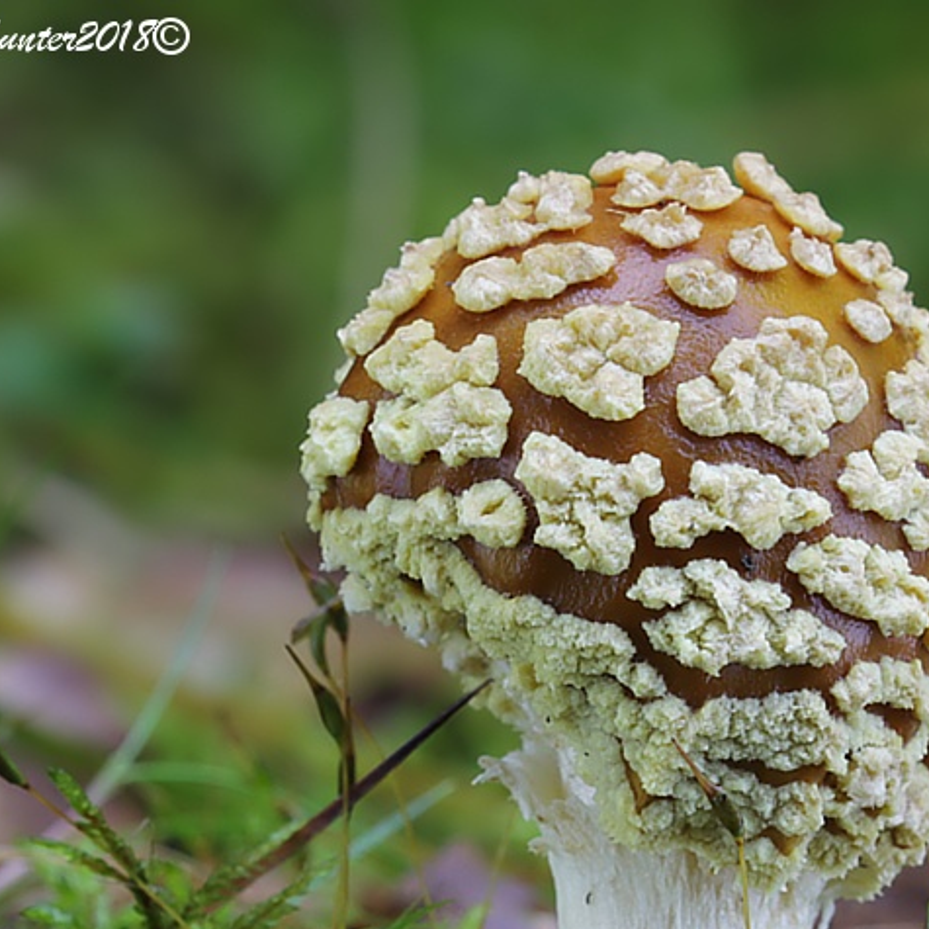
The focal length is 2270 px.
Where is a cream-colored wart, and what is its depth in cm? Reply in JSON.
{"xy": [730, 620], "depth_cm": 17.8}
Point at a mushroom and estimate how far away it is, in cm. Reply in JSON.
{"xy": [671, 615], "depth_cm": 17.8}
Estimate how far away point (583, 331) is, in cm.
17.9
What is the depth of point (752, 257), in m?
0.183
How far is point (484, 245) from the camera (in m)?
0.187
